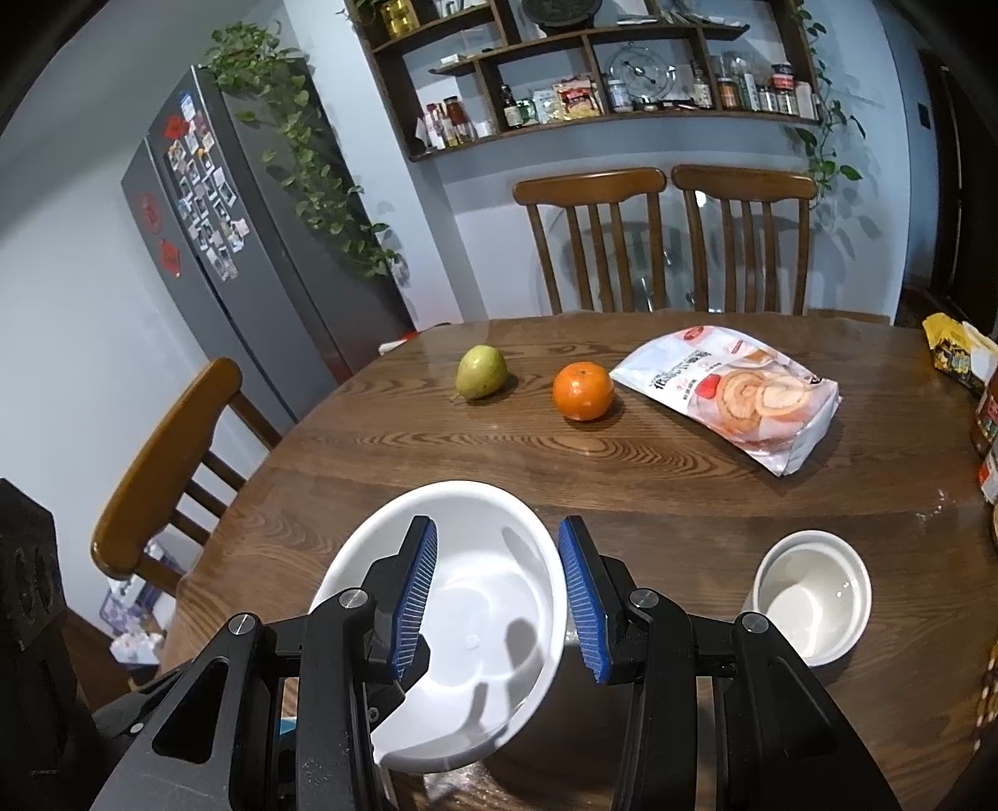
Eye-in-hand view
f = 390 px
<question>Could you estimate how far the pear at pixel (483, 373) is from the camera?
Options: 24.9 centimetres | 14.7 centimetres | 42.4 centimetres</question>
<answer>42.4 centimetres</answer>
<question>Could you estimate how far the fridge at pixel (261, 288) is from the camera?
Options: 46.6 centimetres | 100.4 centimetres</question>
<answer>100.4 centimetres</answer>
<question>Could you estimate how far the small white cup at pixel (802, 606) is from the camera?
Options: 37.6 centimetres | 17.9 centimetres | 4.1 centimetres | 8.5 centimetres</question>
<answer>17.9 centimetres</answer>
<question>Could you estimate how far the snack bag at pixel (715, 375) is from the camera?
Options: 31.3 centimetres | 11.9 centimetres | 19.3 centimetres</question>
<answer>31.3 centimetres</answer>
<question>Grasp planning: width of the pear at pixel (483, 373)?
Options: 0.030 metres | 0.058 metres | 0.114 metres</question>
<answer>0.058 metres</answer>
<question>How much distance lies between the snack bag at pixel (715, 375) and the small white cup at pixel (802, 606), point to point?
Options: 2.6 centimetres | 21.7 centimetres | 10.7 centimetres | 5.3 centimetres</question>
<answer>21.7 centimetres</answer>
